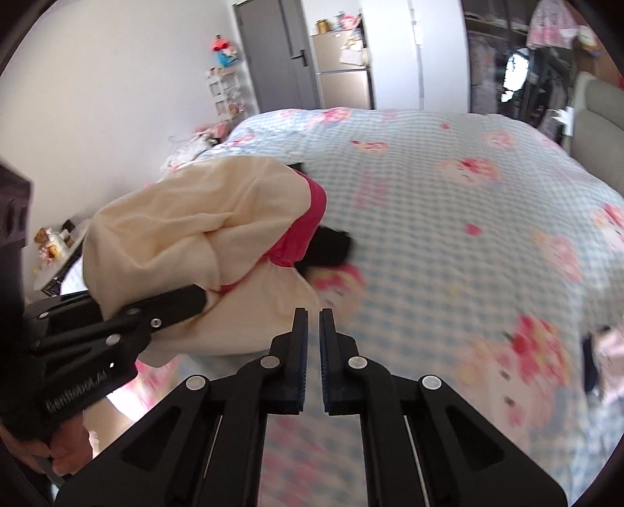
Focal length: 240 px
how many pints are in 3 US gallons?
There are 24 US pints in 3 US gallons.
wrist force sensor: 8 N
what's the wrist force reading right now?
8 N
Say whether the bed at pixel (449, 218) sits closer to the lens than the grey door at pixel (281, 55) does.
yes
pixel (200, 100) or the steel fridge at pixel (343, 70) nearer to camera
the steel fridge at pixel (343, 70)
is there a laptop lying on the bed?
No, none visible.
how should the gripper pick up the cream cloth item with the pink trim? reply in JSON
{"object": "cream cloth item with pink trim", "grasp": "pinch a thick fold of fabric", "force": "light to moderate", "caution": "lift slowly so loose fabric doesn't snag"}
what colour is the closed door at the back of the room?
The closed door is grey.
